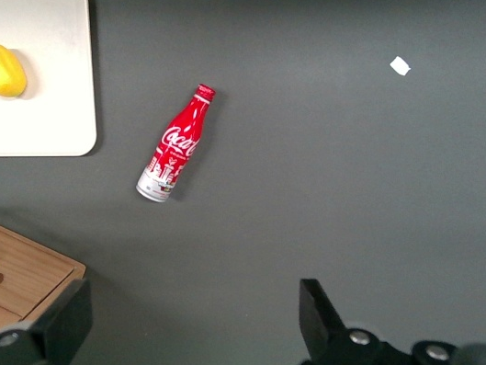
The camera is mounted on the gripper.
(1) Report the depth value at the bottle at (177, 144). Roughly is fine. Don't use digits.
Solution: fifty-two centimetres
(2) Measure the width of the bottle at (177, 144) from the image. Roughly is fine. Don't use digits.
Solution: five centimetres
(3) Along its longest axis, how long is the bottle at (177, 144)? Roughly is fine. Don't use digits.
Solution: nineteen centimetres
